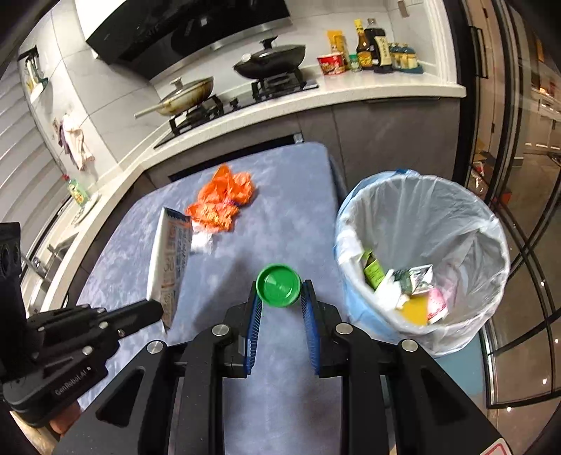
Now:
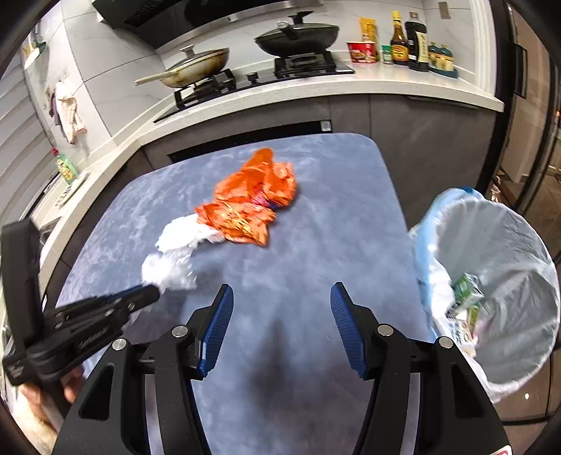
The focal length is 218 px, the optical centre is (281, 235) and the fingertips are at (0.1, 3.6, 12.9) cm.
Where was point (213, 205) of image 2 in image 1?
[194, 206]
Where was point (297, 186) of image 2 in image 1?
[256, 189]
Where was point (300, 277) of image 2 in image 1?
[250, 247]
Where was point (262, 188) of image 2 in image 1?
[227, 192]
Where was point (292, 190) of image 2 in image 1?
[249, 192]
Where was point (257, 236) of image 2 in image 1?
[224, 224]
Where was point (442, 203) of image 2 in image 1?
[366, 184]
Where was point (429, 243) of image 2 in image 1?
[343, 213]
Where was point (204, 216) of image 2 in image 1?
[190, 215]
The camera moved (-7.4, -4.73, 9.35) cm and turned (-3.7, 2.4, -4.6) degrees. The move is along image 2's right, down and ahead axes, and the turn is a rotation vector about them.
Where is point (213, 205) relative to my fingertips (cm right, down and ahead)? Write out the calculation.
Same point in image 1: (194, 206)
Lens distortion: too large to triangulate
Estimated depth: about 22.7 cm
Right of the camera: about -7.4 cm
Down from the camera: about -3.3 cm
Offset = (right, down, depth) - fingertips = (-7.4, -3.3, 22.7) - (0.1, 3.6, 12.9) = (-7.5, -6.9, 9.8) cm
Between the fingers? no
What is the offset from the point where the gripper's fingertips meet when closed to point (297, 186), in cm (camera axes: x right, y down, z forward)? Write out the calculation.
Same point in image 1: (256, 189)
Lens distortion: small
Without the rotation = (256, 189) rotated by (3.7, -2.4, 4.6) degrees = (251, 172)
Shift in x = 251 - 297 = -46 px
Pixels from centre = 251 - 281 = -30 px
Depth = (focal length * move right - pixels from centre * move ahead) / shift = (218 * (-7.4) - (-30) * 9.35) / (-46) = (-1613.2 - (-280.5)) / (-46) = -1332.7 / (-46) = 29.0 cm
Right of the camera: about 2.2 cm
Down from the camera: about -6.7 cm
Offset = (right, down, depth) - fingertips = (2.2, -6.7, 29.0) - (0.1, 3.6, 12.9) = (2.1, -10.3, 16.1) cm
Between the fingers? no
